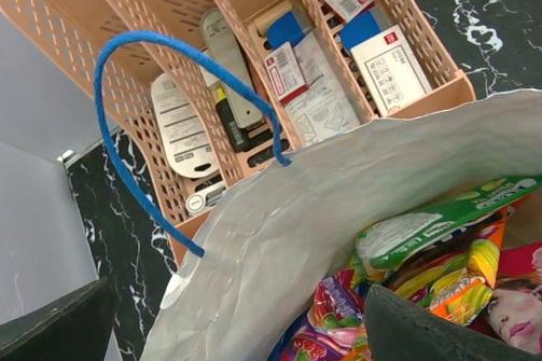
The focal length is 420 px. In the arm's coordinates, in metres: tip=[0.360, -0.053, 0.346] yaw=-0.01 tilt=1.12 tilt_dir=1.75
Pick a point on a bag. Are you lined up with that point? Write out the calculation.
Bag: pixel (261, 249)
Where the gripper would land if lowered straight down: (343, 316)
Offset right in the image ≈ -0.038 m
Offset up in the image ≈ 0.044 m
Image right, in the arm's axes = (cos(yaw), sin(yaw)) = (cos(-0.01), sin(-0.01)) = (1.000, -0.010)
Image up, in the arm's axes = (-sin(yaw), cos(yaw)) = (0.010, 1.000)
Move = offset right × image right + offset up × image up = -0.038 × (1.000, -0.010) + 0.044 × (0.010, 1.000) = (-0.038, 0.044) m
Target = tip + move = (0.360, -0.053) + (-0.038, 0.044) = (0.322, -0.009) m
Distance to move = √((-0.038)² + 0.044²) = 0.058 m
Lined up (within 0.02 m)? 0.058 ≥ 0.02, so no
